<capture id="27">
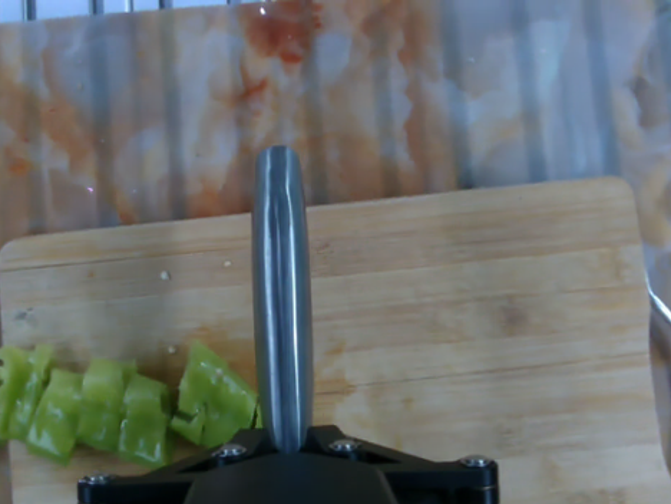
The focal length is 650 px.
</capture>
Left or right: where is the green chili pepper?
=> left
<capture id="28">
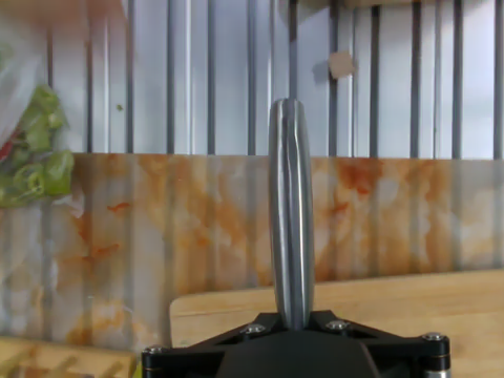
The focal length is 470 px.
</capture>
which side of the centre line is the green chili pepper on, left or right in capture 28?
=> left
